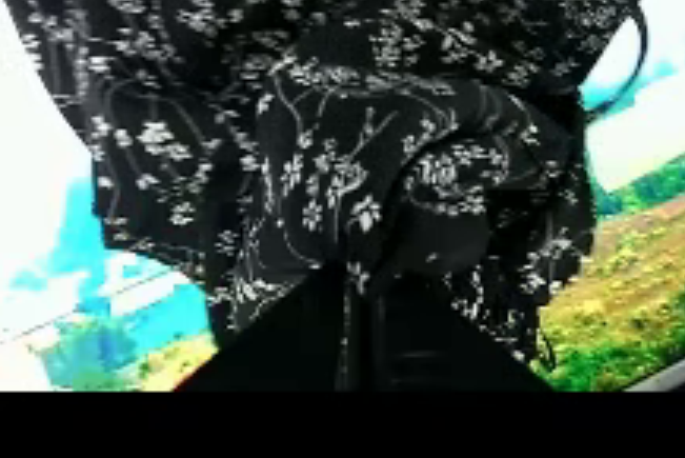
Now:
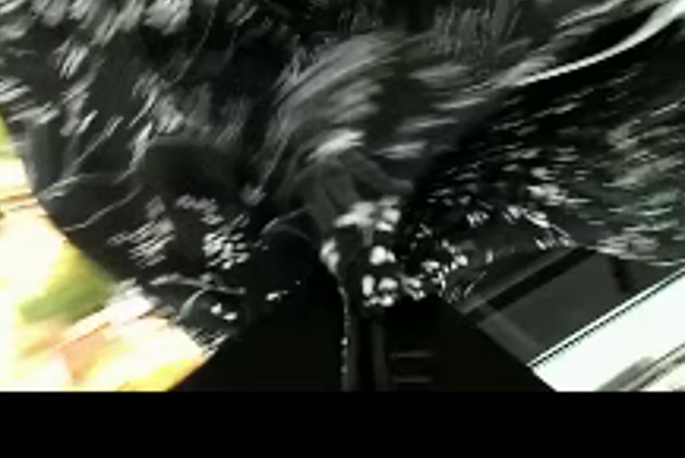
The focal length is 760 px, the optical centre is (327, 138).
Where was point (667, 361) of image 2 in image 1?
out of view
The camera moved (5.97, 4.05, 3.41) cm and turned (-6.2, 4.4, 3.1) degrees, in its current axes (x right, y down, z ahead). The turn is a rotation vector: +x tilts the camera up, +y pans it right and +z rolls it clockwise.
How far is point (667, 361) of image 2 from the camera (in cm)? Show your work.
Match in image 1: out of view, so can't triangulate
Estimated depth ~ 43.0 cm
